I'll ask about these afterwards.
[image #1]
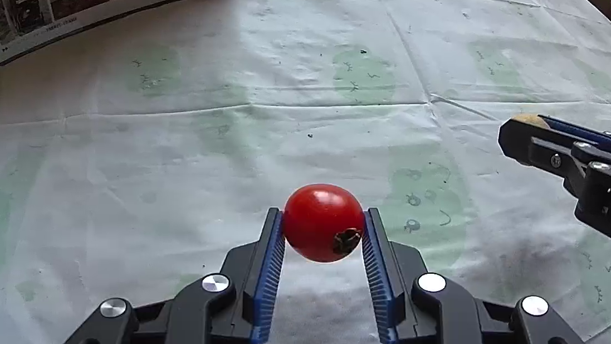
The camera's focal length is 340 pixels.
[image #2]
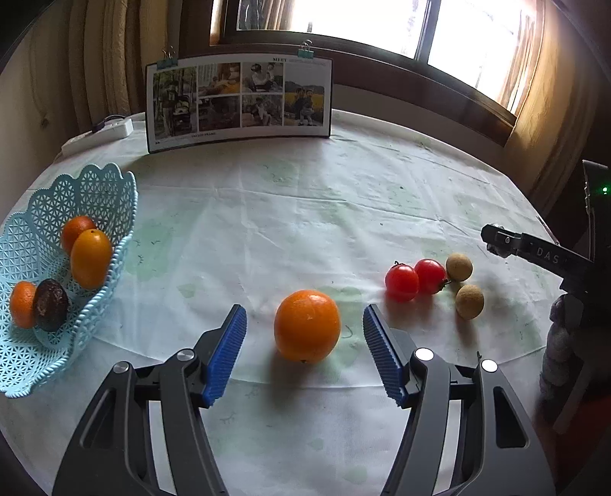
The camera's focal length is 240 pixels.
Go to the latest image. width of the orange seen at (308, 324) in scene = 3.5 cm.
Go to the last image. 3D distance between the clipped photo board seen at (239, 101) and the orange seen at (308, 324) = 32.4 cm.
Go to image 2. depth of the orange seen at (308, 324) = 11.1 cm.
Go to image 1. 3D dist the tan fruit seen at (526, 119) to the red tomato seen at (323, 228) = 11.2 cm.
